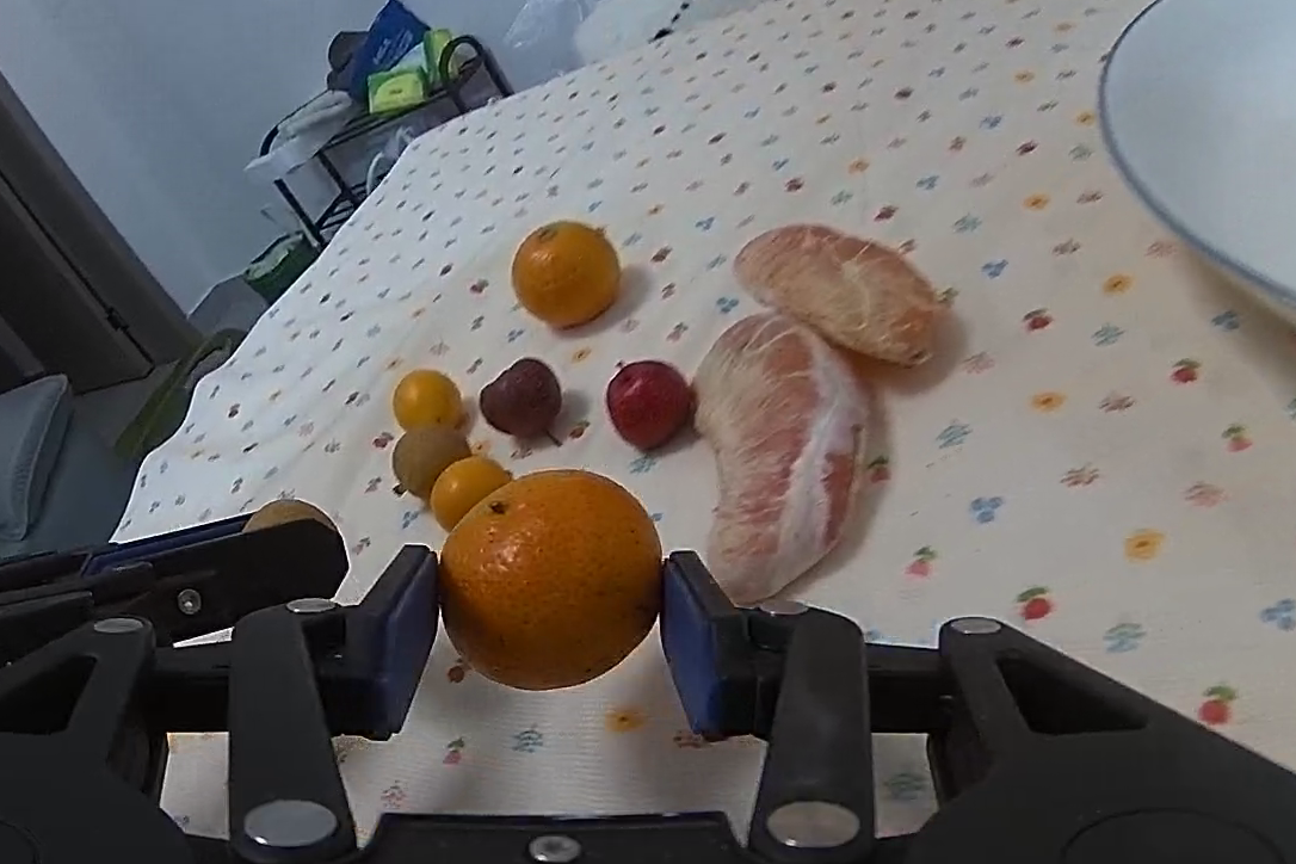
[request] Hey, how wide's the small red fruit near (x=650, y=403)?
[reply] roughly 24 mm
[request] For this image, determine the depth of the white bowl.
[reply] roughly 201 mm
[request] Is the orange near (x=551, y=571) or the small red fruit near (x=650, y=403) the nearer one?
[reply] the orange
